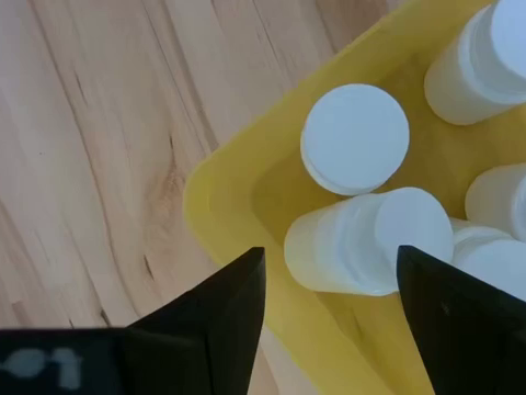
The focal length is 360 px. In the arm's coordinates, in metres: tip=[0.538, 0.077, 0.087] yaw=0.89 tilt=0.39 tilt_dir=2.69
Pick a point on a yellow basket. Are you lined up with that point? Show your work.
Yellow basket: pixel (342, 333)
Going straight down, the gripper lands at: (336, 255)
Offset right in the picture: about 0.002 m
Offset up in the picture: about -0.051 m
Picture right, in the arm's axes = (cos(yaw), sin(yaw)) = (cos(0.89), sin(0.89)) = (0.629, 0.777)
Picture up, in the arm's axes = (-sin(yaw), cos(yaw)) = (-0.777, 0.629)
Move = offset right * picture right + offset up * picture up = 0.002 * (0.629, 0.777) + (-0.051) * (-0.777, 0.629) = (0.041, -0.031) m
Goal = tip + move = (0.538, 0.077) + (0.041, -0.031) = (0.579, 0.046) m
Distance to move = sqrt(0.041^2 + (-0.031)^2) = 0.051 m
Lined up (within 0.02 m)? 0.051 >= 0.02, so no
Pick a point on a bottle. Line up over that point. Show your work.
Bottle: pixel (525, 44)
Going straight down, the gripper lands at: (336, 255)
Offset right in the picture: about 0.062 m
Offset up in the picture: about 0.071 m
Picture right, in the arm's axes = (cos(yaw), sin(yaw)) = (cos(0.89), sin(0.89)) = (0.629, 0.777)
Picture up, in the arm's axes = (-sin(yaw), cos(yaw)) = (-0.777, 0.629)
Move = offset right * picture right + offset up * picture up = 0.062 * (0.629, 0.777) + 0.071 * (-0.777, 0.629) = (-0.016, 0.093) m
Goal = tip + move = (0.538, 0.077) + (-0.016, 0.093) = (0.522, 0.170) m
Distance to move = sqrt((-0.016)^2 + 0.093^2) = 0.094 m
Lined up before the move (within 0.02 m)? 0.094 >= 0.02, so no
